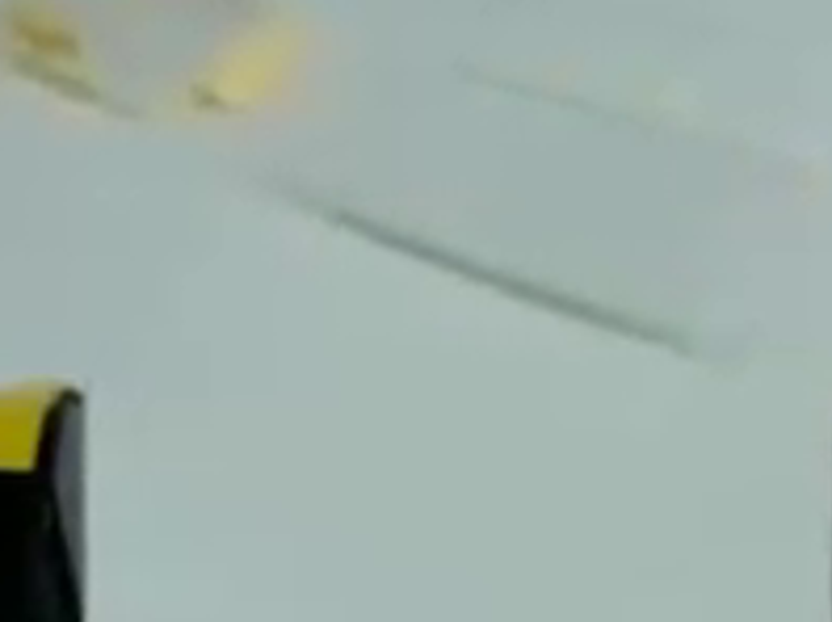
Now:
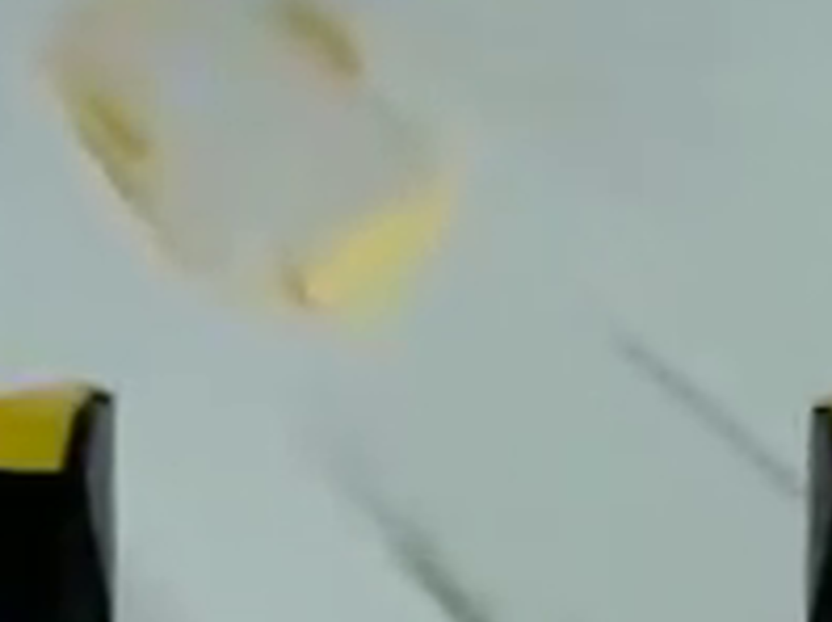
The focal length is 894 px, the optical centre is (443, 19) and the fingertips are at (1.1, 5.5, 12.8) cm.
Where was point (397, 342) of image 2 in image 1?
[295, 109]
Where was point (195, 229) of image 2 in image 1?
[122, 92]
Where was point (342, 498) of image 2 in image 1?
[286, 204]
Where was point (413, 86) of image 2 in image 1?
out of view
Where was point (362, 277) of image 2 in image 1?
[259, 82]
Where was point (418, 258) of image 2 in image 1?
[294, 61]
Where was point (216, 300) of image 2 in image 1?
[148, 125]
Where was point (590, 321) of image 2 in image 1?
[442, 67]
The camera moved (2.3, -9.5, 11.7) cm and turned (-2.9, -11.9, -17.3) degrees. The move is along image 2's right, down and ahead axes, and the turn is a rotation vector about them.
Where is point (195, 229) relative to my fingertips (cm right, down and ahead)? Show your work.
Match in image 1: (122, 92)
Lens distortion: small
Without the rotation = (122, 92) rotated by (2.9, 11.9, 17.3) degrees = (317, -22)
Disparity in y = -22 − 229 = -251 px
Pixels from centre = -22 − 19 = -41 px
Depth = (focal length × move down − pixels from centre × move ahead) ÷ disparity = (894 × (-9.5) − (-41) × 11.7) ÷ (-251) = (-8493 − (-479.7)) ÷ (-251) = -8013.3 ÷ (-251) = 31.9 cm
Right of the camera ≈ -9.3 cm
Down from the camera ≈ 7.9 cm
From the fingertips = (right, down, depth) − fingertips = (-9.3, 7.9, 31.9) − (1.1, 5.5, 12.8) = (-10.4, 2.4, 19.1) cm
Is that point where the fingertips would close? no
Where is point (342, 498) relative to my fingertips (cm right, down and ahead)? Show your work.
Match in image 1: (286, 204)
Lens distortion: too large to triangulate
Depth by eye ≈ 23.4 cm
Right of the camera ≈ -3.0 cm
Down from the camera ≈ 14.0 cm
From the fingertips = (right, down, depth) − fingertips = (-3.0, 14.0, 23.4) − (1.1, 5.5, 12.8) = (-4.1, 8.5, 10.6) cm
Is that point where the fingertips would close? no
